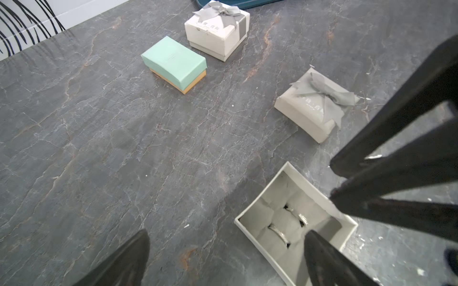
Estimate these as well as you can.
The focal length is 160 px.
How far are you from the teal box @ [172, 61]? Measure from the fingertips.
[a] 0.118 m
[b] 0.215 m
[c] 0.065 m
b
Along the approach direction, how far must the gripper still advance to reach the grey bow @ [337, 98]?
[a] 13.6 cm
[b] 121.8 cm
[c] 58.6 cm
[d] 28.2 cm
a
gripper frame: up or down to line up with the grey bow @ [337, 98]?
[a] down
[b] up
b
